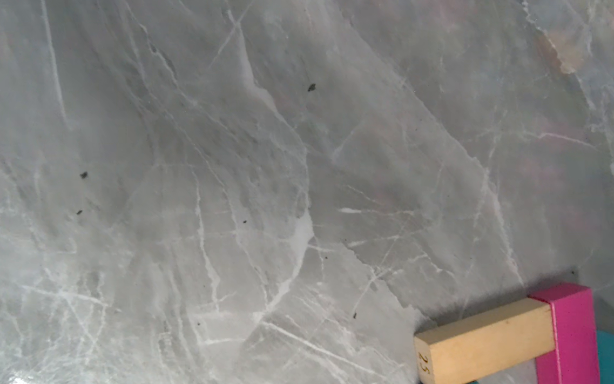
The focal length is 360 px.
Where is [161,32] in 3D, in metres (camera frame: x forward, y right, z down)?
(0.156, -0.061, -0.062)

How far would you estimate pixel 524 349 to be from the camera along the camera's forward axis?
189 mm

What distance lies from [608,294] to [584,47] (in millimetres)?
139

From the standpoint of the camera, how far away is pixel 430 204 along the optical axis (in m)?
0.190

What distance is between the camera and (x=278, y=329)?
0.545 ft

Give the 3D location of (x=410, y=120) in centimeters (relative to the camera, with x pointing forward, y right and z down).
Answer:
(18.8, 5.2, -3.3)

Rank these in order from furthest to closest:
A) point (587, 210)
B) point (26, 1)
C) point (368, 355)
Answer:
point (587, 210) > point (368, 355) > point (26, 1)

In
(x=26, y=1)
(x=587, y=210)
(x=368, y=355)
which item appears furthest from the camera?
(x=587, y=210)

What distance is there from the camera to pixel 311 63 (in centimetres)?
17.4

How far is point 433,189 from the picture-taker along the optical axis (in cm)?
19.1

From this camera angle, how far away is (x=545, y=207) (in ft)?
0.694

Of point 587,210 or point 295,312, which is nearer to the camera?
point 295,312

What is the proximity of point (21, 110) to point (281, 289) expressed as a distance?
125mm

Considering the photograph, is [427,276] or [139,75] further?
[427,276]

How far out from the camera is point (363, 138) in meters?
0.181

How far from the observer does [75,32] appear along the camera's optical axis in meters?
0.147

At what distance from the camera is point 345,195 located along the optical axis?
0.582ft

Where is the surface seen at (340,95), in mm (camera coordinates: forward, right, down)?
(178, 16, -42)

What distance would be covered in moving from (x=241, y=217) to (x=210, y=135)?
0.036 m

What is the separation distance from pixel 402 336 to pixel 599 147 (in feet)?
0.528

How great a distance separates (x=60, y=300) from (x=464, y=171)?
0.651 feet

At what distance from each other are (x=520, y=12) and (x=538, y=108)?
50 millimetres
